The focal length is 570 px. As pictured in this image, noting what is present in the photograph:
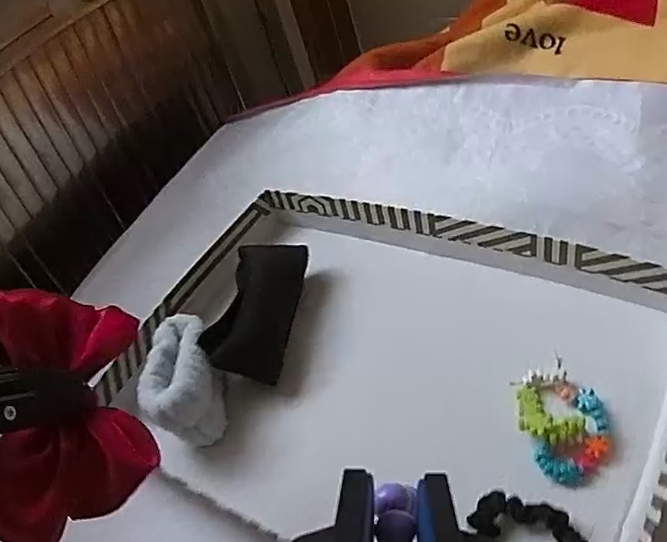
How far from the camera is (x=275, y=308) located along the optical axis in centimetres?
35.5

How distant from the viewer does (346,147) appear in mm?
476

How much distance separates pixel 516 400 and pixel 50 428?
0.237m

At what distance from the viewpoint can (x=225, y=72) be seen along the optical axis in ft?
2.404

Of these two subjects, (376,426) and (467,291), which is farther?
(467,291)

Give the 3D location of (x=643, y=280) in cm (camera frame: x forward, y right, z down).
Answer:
(30.4, 18.6, 0.2)

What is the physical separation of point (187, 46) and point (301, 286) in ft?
1.452

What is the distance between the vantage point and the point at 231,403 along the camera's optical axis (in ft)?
1.138

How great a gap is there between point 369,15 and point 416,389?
69.6cm

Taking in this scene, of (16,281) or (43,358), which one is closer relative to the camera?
(43,358)

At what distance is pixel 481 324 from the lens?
0.340m

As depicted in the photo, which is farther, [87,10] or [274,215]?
[87,10]

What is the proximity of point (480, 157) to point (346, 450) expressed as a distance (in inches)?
9.53

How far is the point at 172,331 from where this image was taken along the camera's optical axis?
1.152 ft

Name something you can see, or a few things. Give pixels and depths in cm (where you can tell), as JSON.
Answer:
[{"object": "pale grey fuzzy scrunchie", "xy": [182, 381], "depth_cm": 30.6}, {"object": "multicoloured bracelet", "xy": [563, 428]}, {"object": "black fabric band", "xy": [260, 312]}, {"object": "black scrunchie", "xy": [531, 534], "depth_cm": 23.7}]

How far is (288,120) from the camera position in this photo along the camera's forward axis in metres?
0.531

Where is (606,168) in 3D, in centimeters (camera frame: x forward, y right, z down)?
(36.2, 19.1, -7.7)

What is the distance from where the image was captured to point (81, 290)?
0.484 meters
